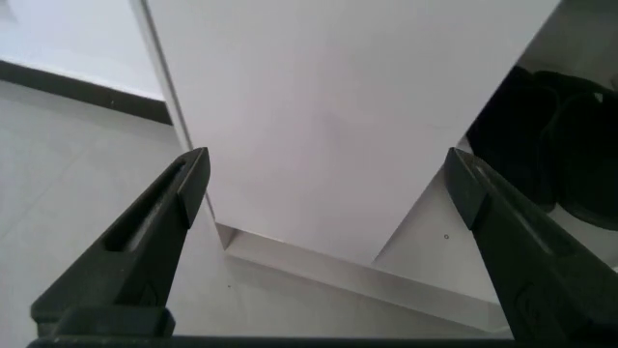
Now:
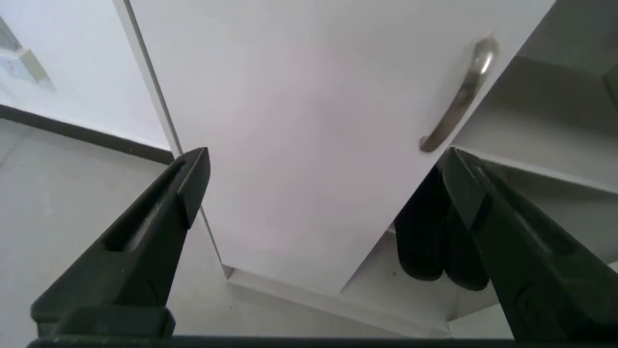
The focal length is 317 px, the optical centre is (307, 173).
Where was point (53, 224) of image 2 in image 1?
[20, 191]
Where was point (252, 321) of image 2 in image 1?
[256, 303]
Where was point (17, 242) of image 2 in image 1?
out of view
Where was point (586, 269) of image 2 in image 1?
on the gripper
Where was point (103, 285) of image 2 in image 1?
on the gripper
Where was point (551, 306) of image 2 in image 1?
on the gripper
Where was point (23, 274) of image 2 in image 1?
out of view
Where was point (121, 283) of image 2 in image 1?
on the gripper
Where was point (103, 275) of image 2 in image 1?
on the gripper
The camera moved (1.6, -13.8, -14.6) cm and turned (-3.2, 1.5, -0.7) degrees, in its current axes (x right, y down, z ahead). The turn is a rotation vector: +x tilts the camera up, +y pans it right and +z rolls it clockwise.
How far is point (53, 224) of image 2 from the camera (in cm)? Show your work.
Match in image 1: (20, 191)
Lens distortion: small
With the camera's turn undone = (20, 191) rotated by (3.2, -1.5, 0.7) degrees = (5, 170)
Parallax in y = 170 − 224 = -54 px
Pixels from centre = 170 − 173 = -3 px
Depth = (focal length × move down − pixels from centre × move ahead) / parallax = (317 × (-13.8) − (-3) × (-14.6)) / (-54) = (-4374.6 − 43.8) / (-54) = -4418.4 / (-54) = 81.8 cm
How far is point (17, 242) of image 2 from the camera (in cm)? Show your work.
Match in image 1: out of view, so can't triangulate
Depth by eye ≈ 78.2 cm
